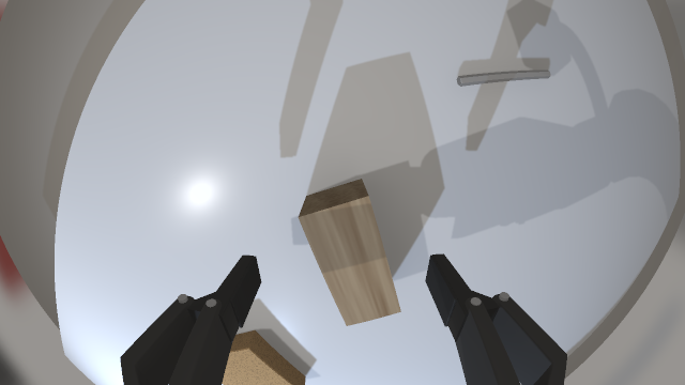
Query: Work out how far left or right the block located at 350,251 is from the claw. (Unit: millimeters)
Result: 4 millimeters to the right
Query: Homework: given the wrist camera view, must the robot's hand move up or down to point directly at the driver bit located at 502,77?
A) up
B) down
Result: A
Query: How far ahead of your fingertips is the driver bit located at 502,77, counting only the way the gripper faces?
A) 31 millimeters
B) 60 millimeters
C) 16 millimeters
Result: A
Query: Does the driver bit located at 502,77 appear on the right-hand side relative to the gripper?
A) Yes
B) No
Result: A
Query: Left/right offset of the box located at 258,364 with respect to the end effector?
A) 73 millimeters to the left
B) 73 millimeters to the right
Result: A
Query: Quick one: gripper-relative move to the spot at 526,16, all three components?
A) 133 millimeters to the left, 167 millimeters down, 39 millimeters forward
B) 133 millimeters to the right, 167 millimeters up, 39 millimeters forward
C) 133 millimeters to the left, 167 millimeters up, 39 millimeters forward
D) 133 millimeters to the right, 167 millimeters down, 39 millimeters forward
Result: B
